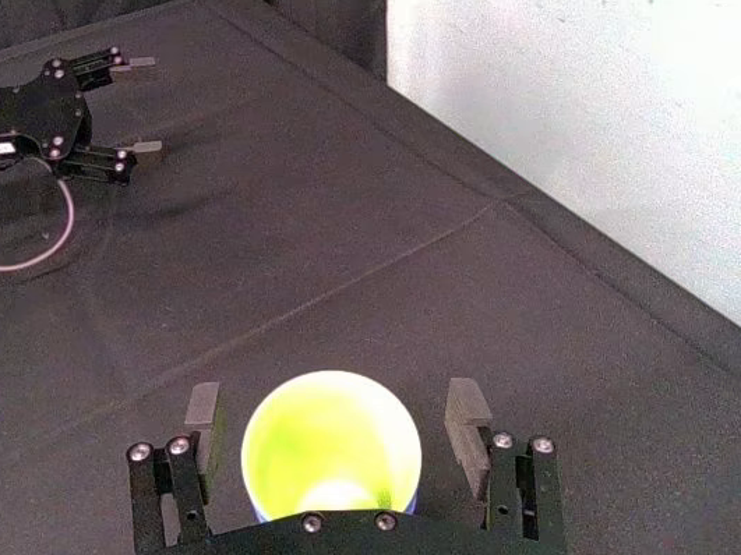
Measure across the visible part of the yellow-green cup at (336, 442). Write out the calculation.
Actual size ≈ 6.8 cm
Edges: (242, 449), (417, 437)
Size in pixels = √((417 - 242)² + (449 - 437)²) = 175 px
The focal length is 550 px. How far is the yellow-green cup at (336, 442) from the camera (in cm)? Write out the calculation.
Depth = focal length · actual size / size in pixels = 550 · 6.8 / 175 = 21.4 cm
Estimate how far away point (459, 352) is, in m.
0.34
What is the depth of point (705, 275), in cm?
62.2
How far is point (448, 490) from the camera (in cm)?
28.2
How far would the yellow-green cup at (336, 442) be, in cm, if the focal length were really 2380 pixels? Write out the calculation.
Depth = focal length · actual size / size in pixels = 2380 · 6.8 / 175 = 92.5 cm
